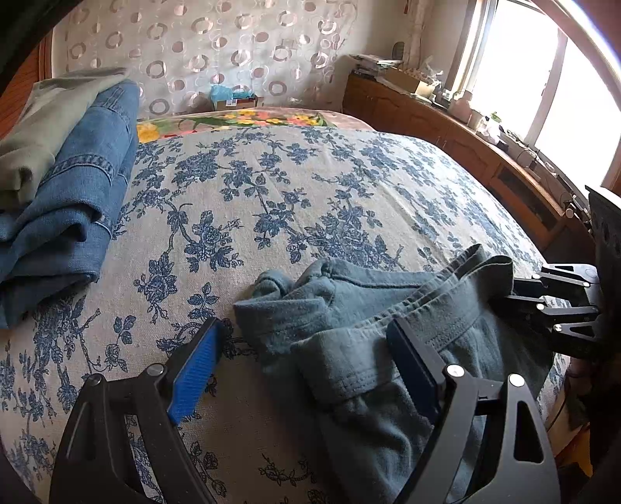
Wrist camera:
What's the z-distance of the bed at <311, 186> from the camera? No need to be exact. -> 21 cm or so.
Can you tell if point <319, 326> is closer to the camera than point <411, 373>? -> No
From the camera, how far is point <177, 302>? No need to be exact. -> 12 cm, roughly.
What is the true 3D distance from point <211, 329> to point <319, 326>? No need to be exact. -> roughly 5 cm
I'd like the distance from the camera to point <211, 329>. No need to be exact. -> The depth is 10 cm.
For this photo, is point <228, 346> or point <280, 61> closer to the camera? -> Point <228, 346> is in front.
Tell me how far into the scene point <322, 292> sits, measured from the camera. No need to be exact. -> The camera is 11 cm from point <322, 292>.
